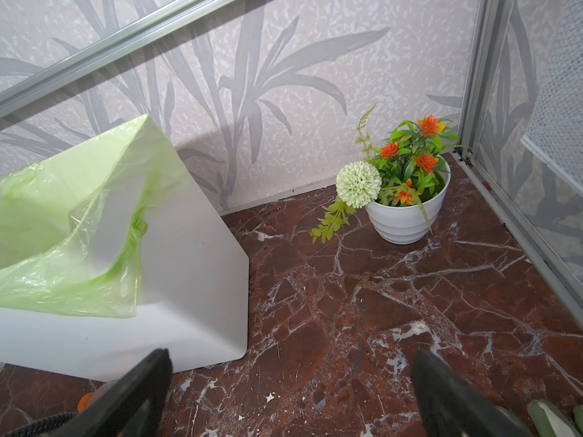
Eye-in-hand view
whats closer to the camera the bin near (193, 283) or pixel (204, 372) Closer: the bin near (193, 283)
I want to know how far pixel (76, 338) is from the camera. The camera is 28.1 centimetres from pixel (76, 338).
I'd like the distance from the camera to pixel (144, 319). Depth: 26.3 centimetres.
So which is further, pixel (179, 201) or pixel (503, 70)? The more distant is pixel (503, 70).
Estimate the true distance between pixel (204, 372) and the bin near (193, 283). About 19.7 centimetres, straight-line.
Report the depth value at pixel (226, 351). It's about 37.2 centimetres away.
